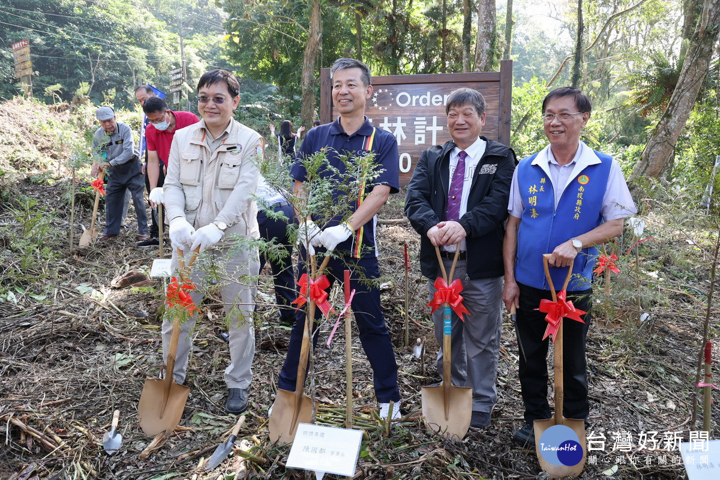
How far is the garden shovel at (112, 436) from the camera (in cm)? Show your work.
Edges: (114, 410), (114, 451)
Real size ≈ 22.5 cm
Size in the image = 451 − 410 = 41 px
Focal length ≈ 450 px
Depth = focal length × real size / size in the image = 450 × 22.5 / 41 = 247.0 cm
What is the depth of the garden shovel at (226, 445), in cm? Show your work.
Edges: (245, 416), (206, 468)
Real size ≈ 33.1 cm
Size in the image = √((245 − 206)² + (468 − 416)²) = 65 px
Depth = focal length × real size / size in the image = 450 × 33.1 / 65 = 229.2 cm
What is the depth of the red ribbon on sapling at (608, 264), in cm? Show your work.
Edges: (593, 270), (620, 270)
Real size ≈ 17.5 cm
Size in the image = 620 − 593 = 27 px
Depth = focal length × real size / size in the image = 450 × 17.5 / 27 = 291.7 cm
